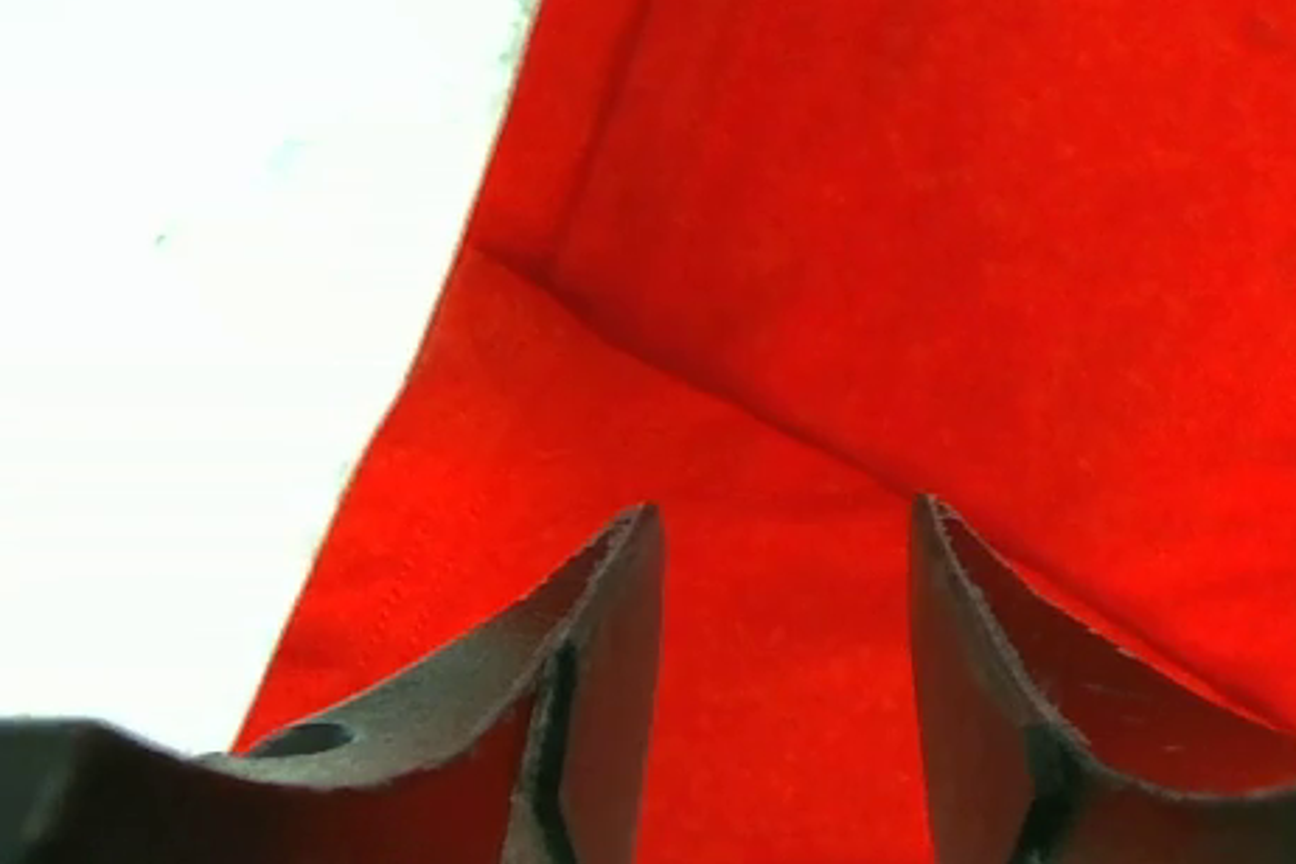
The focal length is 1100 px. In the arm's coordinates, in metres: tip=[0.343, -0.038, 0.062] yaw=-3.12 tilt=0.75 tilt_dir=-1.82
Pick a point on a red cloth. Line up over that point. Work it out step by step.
Red cloth: pixel (1117, 133)
Spot straight below the gripper: (718, 460)
Gap right in the picture ≈ 0.074 m
Gap up in the picture ≈ 0.057 m
Picture right, in the arm's axes = (cos(yaw), sin(yaw)) = (cos(-3.12), sin(-3.12)) = (-1.000, -0.022)
Picture up, in the arm's axes = (-sin(yaw), cos(yaw)) = (0.022, -1.000)
Move = gap right × picture right + gap up × picture up = 0.074 × (-1.000, -0.022) + 0.057 × (0.022, -1.000) = (-0.073, -0.059) m
New position = tip + move = (0.343, -0.038) + (-0.073, -0.059) = (0.270, -0.097) m
Length of the move = √((-0.073)² + (-0.059)²) = 0.094 m
Lined up before the move (within 0.02 m)? 0.094 ≥ 0.02, so no
